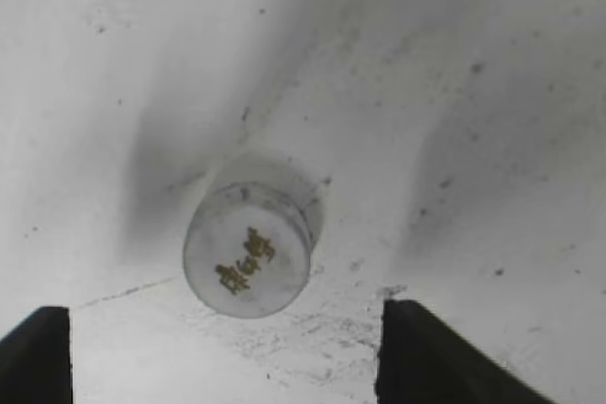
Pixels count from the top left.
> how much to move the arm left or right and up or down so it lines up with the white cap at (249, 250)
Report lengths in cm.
0.6 to the right, then 1.0 up
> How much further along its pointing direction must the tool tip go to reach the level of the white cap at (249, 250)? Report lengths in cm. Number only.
2.4
